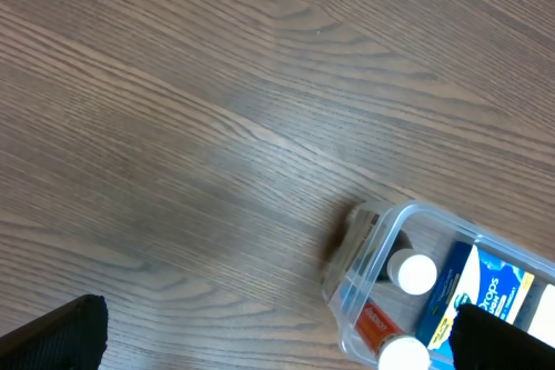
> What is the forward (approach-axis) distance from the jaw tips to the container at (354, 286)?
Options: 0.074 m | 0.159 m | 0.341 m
0.159 m
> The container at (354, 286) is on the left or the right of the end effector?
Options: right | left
right
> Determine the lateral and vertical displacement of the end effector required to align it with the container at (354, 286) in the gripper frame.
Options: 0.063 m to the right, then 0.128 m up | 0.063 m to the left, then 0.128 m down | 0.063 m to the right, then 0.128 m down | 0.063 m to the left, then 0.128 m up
0.063 m to the right, then 0.128 m down
